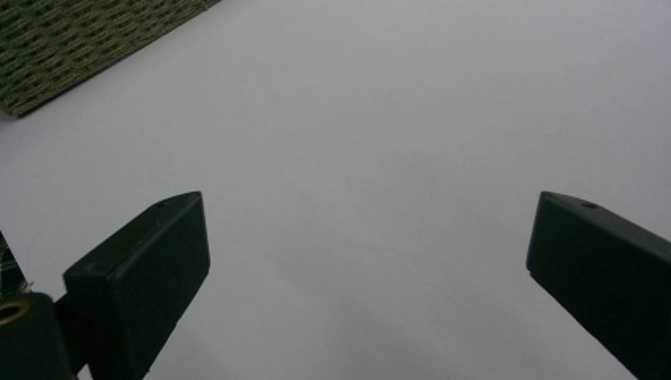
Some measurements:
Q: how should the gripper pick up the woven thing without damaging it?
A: grip its edge gently and lift slowly
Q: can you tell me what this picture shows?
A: two dark gripper fingers are held open over a mostly empty white surface, with part of a greenish-brown woven item in the top left corner.
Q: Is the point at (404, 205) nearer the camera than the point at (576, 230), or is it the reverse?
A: the point at (576, 230)
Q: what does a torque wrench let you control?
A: how tightly a bolt is turned
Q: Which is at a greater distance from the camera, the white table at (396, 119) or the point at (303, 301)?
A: the white table at (396, 119)
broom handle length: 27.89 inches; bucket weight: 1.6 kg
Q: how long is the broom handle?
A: the broom handle is 27.89 inches long.
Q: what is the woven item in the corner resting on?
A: a plain white surface
